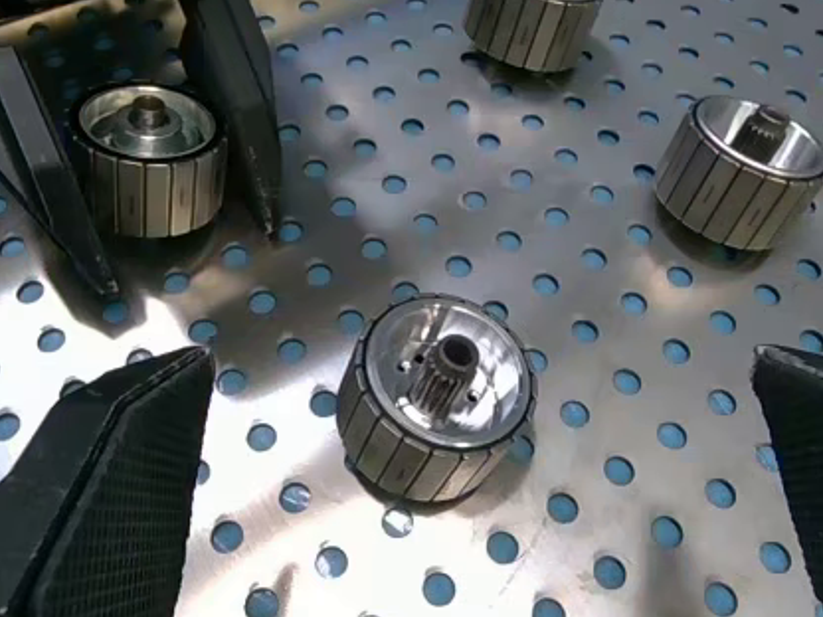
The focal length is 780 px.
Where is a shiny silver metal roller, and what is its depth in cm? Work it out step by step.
Pixel: (744, 169)
Edge pixels: (677, 131), (800, 213)
Span in pixels = √((800 - 677)² + (213 - 131)²) = 148 px
Physical span ≈ 3.5 cm
Depth = focal length × physical span / span in pixels = 780 × 3.5 / 148 = 18.4 cm
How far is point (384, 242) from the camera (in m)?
0.19
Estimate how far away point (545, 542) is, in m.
0.15
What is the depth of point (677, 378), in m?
0.17
